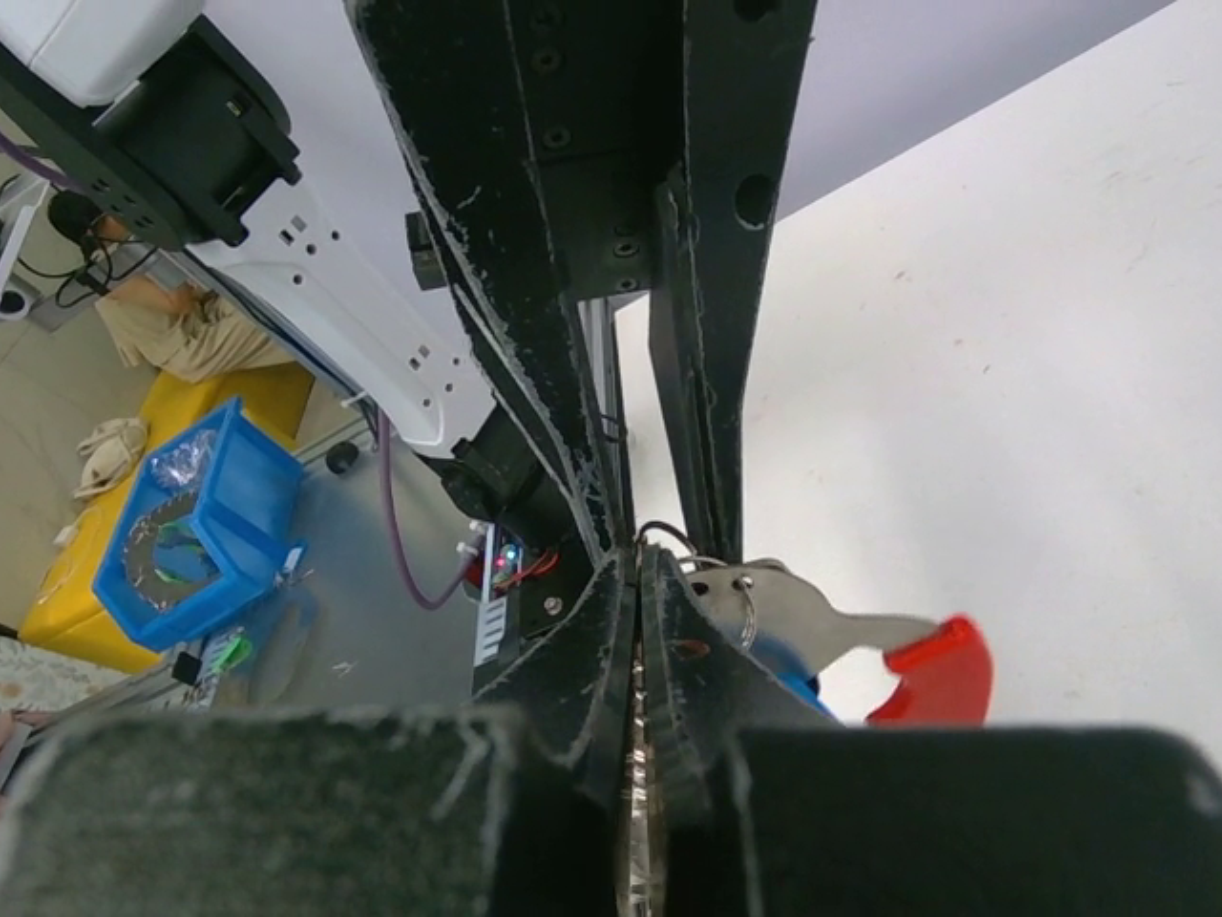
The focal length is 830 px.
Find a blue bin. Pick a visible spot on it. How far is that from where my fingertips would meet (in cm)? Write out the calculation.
Where the fingertips would meet: pixel (641, 564), depth ~ 14.9 cm
Blue bin: pixel (239, 520), depth ~ 85.9 cm
Forward = object depth - fingertip depth = 85.9 - 14.9 = 71.0 cm
Right of the fingertips ~ -42.6 cm
Down from the fingertips ~ 4.0 cm
Distance = sqrt(forward**2 + right**2 + down**2) = sqrt(71.0**2 + (-42.6)**2 + 4.0**2) = 82.9 cm
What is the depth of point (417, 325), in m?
0.549
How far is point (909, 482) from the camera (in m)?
0.524
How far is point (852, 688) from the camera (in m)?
0.459
